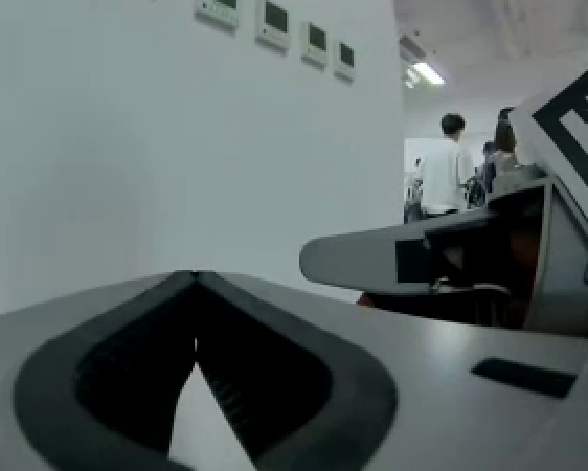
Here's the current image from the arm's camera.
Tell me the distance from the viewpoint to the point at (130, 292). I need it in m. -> 0.092 m
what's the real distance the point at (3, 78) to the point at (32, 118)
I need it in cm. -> 5.6 cm
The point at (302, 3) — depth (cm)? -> 56.5 cm
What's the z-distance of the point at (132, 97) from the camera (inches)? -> 13.1 in
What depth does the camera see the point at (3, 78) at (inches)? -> 8.1 in
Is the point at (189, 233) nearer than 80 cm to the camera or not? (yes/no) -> yes
